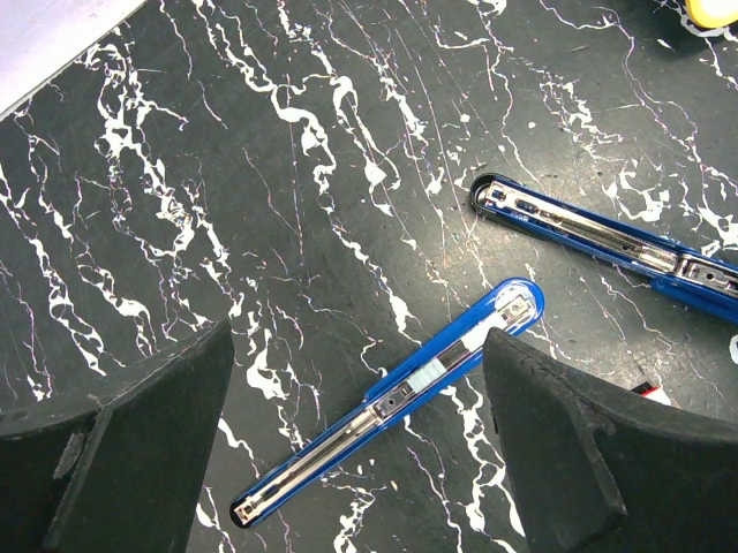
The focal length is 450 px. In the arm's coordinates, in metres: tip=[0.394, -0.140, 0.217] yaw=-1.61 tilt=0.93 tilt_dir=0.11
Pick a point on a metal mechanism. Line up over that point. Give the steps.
Metal mechanism: pixel (393, 398)
Going straight down, the gripper lands at: (409, 316)
Error right in the image: about -0.009 m
Error up in the image: about -0.057 m
Image right, in the arm's axes = (cos(yaw), sin(yaw)) = (cos(-1.61), sin(-1.61)) = (-0.039, -0.999)
Image up, in the arm's axes = (-sin(yaw), cos(yaw)) = (0.999, -0.039)
Move = error right * image right + error up * image up = -0.009 * (-0.039, -0.999) + (-0.057) * (0.999, -0.039) = (-0.057, 0.011) m
Target = tip + move = (0.394, -0.140) + (-0.057, 0.011) = (0.337, -0.129) m
Distance to move = sqrt((-0.057)^2 + 0.011^2) = 0.058 m
Already lined up (within 0.02 m)? 0.058 >= 0.02, so no
